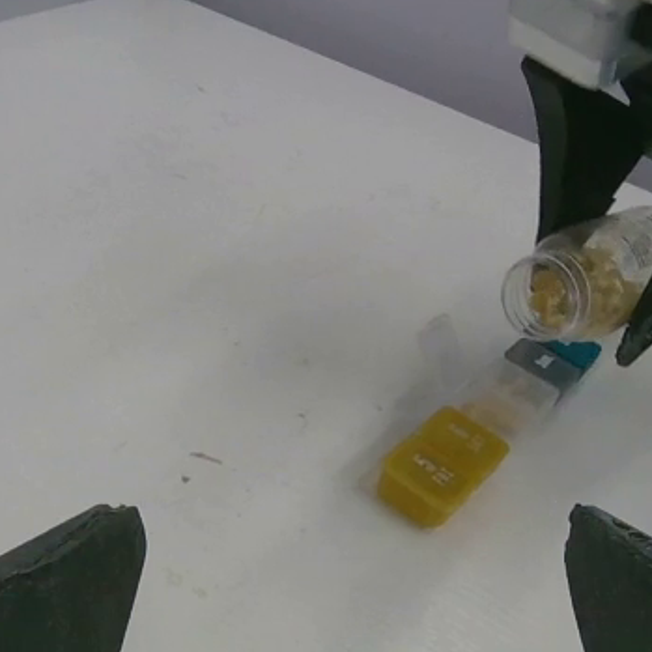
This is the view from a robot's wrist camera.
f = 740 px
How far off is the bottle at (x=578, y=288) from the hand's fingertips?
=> About 0.190 m from the bottle at (x=578, y=288).
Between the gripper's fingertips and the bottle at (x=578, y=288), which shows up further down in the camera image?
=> In the camera image, the gripper's fingertips appear further down.
